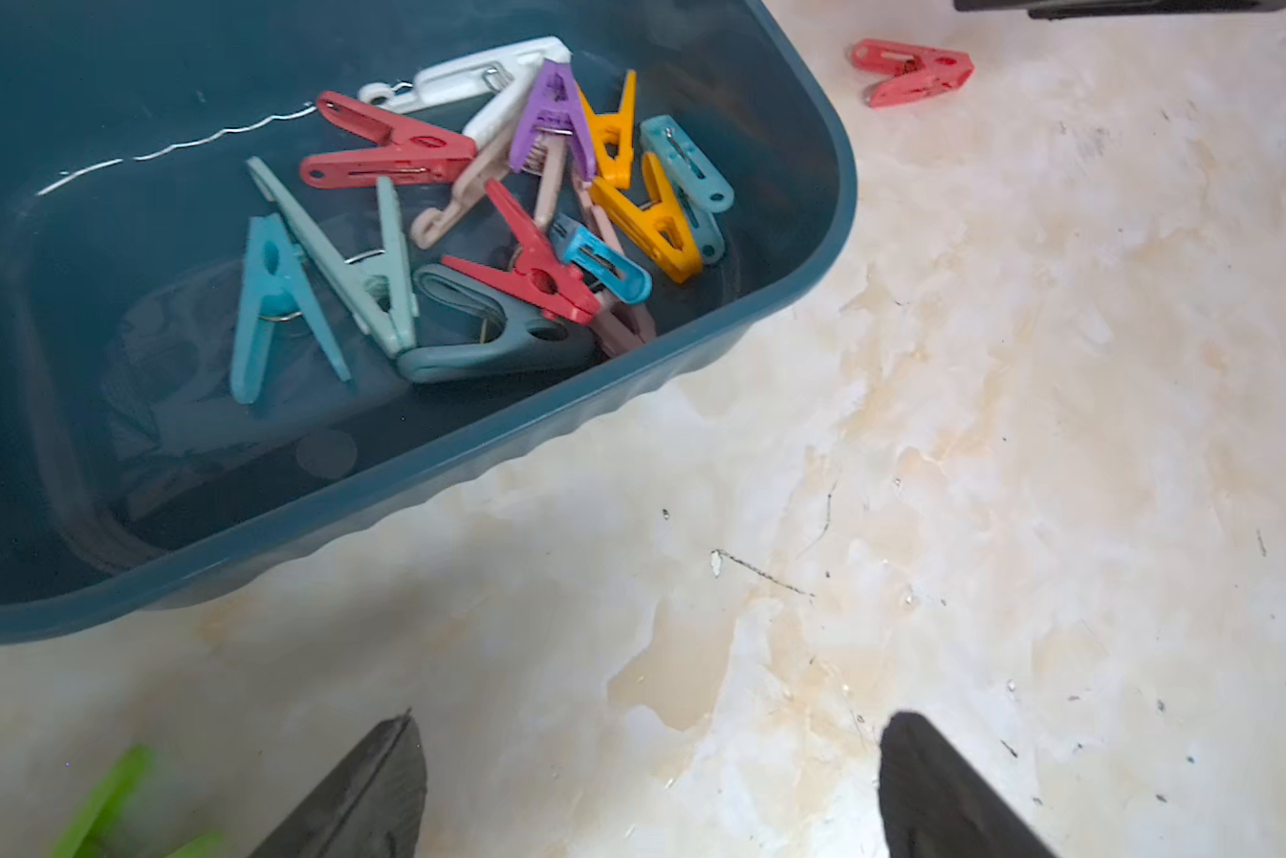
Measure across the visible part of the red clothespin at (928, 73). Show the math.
Real size ≈ 4.5 cm
Endpoints: (870, 73), (973, 73)
Size in the image = 973 - 870 = 103 px
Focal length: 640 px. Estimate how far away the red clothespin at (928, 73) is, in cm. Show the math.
Depth = focal length * real size / size in the image = 640 * 4.5 / 103 = 28.0 cm
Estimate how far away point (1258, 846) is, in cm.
20.1
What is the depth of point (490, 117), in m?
0.23
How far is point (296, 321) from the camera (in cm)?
20.1
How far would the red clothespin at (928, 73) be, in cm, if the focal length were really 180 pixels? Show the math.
Depth = focal length * real size / size in the image = 180 * 4.5 / 103 = 7.9 cm
